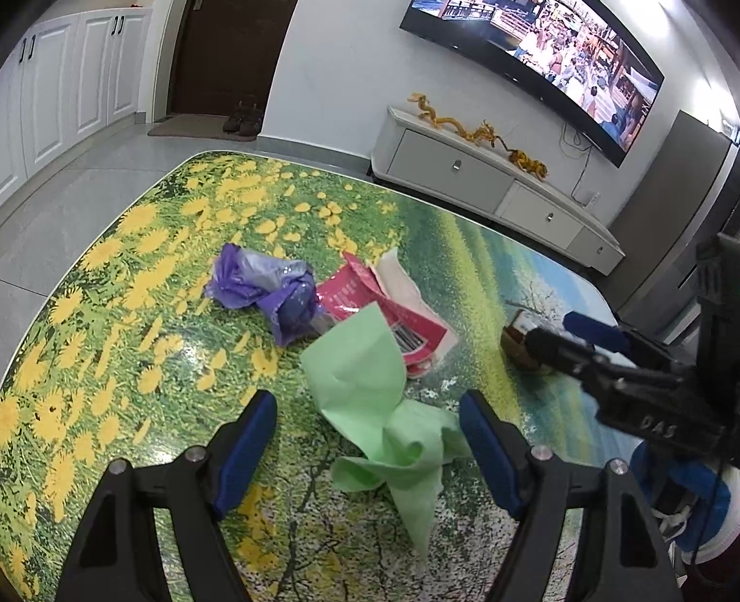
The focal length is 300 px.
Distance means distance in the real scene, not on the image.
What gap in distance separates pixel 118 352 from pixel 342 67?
1498 millimetres

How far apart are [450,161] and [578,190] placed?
107.3cm

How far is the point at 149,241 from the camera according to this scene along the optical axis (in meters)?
0.160

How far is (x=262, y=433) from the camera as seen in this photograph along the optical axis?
0.093 m

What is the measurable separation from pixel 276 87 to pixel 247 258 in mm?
1500

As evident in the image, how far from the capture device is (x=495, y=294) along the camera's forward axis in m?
0.243

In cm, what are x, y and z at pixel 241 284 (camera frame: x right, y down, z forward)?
(-6.6, -0.9, 14.3)

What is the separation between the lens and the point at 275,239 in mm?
199

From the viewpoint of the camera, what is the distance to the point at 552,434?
0.159 metres

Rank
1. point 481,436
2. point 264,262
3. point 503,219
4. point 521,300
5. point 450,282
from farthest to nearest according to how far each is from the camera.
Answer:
point 503,219, point 521,300, point 450,282, point 264,262, point 481,436

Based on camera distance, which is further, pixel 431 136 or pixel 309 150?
pixel 309 150

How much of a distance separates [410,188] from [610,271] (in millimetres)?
1604

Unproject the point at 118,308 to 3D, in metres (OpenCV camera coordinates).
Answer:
(-0.142, 0.003, 0.122)

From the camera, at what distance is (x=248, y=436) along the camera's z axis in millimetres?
82

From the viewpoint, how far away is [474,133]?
1.231m

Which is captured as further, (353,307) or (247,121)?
(247,121)

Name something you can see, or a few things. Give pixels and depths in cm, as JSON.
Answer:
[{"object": "flower-print table", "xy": [132, 288], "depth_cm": 13.4}]

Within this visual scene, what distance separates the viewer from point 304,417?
12.4cm
